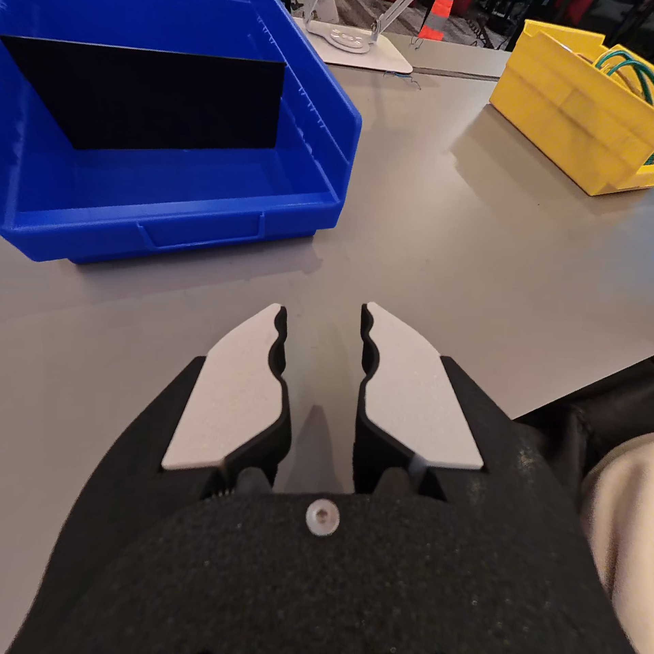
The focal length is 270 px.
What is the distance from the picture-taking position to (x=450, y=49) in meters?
0.62

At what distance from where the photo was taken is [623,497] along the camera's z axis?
0.21 m

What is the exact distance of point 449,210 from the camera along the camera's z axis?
0.32 meters

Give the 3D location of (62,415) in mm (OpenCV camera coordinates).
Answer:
(-149, 50, 154)

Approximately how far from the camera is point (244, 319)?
20.5cm

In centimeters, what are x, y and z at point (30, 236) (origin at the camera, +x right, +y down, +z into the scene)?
(-16.3, -5.0, 15.1)

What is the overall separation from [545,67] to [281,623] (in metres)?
0.66

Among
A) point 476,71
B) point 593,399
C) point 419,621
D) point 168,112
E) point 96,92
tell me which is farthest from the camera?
point 476,71

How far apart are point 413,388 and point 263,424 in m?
0.04

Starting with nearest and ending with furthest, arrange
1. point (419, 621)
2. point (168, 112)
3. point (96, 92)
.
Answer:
point (419, 621) → point (96, 92) → point (168, 112)

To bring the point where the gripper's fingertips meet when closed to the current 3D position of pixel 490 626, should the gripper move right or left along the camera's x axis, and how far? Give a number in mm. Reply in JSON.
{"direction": "right", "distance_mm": 24}

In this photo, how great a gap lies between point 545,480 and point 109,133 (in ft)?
1.19

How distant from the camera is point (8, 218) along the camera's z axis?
5.82 inches

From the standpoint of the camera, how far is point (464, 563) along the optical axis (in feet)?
0.14

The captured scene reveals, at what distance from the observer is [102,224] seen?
0.16m

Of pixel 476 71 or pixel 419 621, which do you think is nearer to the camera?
pixel 419 621

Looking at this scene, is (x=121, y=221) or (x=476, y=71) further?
(x=476, y=71)

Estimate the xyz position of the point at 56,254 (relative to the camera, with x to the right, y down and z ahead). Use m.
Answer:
(-0.165, -0.044, 0.167)

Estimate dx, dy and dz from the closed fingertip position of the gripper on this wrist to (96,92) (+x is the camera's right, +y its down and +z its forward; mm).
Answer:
(-181, -175, 74)

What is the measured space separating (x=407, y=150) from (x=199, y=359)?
40.2 centimetres

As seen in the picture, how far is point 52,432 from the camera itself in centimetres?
15.0

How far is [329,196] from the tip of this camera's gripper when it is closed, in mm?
114

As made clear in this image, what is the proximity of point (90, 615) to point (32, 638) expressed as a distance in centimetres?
1.0

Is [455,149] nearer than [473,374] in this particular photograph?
No

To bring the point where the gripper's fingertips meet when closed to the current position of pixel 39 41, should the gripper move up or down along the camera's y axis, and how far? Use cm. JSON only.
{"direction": "up", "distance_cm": 18.3}

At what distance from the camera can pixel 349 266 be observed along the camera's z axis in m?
0.25

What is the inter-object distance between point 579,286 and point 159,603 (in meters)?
0.41
